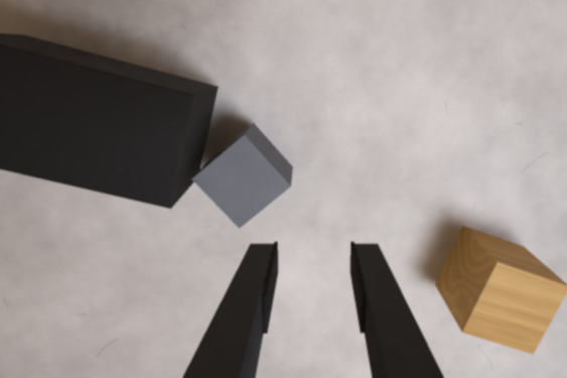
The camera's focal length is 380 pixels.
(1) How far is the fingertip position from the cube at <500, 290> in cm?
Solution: 17.1
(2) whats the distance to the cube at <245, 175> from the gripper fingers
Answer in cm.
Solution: 11.8
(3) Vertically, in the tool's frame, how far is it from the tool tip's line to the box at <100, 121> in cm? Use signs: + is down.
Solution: -2.2
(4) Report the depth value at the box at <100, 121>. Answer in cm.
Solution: 18.6
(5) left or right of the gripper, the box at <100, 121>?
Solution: left
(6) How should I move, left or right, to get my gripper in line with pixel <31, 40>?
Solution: left
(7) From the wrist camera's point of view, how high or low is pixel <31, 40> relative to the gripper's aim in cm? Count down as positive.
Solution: -6.3
